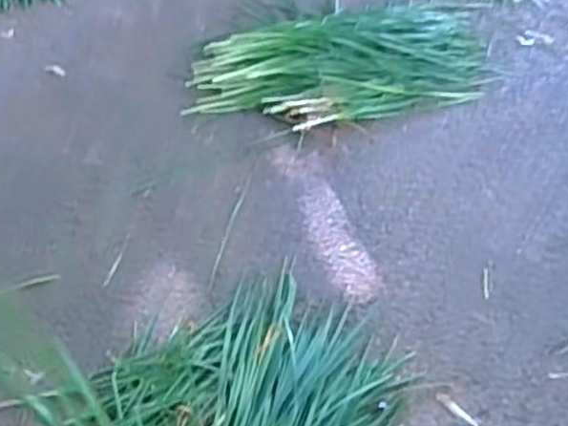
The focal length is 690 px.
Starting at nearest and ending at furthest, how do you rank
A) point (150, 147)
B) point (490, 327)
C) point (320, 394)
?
point (320, 394)
point (490, 327)
point (150, 147)

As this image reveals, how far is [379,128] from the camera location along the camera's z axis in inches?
47.37

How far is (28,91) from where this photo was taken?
3.989 ft

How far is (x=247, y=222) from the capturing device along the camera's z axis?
106.6 centimetres

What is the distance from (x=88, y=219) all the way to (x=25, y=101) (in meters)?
0.30

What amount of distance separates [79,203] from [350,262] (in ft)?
1.41

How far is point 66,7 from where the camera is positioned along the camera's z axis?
1366 mm

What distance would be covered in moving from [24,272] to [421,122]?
0.70 meters

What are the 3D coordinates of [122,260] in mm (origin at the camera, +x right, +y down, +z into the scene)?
(-240, 70, 1009)

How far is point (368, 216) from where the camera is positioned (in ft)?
3.56

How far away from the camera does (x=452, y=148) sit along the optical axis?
46.62 inches

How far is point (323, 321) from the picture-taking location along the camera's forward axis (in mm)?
960

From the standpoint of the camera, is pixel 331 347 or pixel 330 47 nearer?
pixel 331 347

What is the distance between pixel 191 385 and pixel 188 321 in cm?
10.9

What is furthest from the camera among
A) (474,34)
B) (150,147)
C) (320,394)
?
(474,34)

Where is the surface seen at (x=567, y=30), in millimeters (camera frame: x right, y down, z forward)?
(552, -358, 1417)

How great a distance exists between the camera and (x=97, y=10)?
137.1 cm

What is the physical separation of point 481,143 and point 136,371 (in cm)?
68.2

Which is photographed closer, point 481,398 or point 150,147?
point 481,398

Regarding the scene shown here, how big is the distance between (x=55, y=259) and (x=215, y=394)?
0.33m

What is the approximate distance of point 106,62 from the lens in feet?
4.22

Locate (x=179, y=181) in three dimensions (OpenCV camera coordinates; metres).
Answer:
(-0.169, -0.052, 1.111)

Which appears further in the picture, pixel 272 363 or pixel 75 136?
pixel 75 136
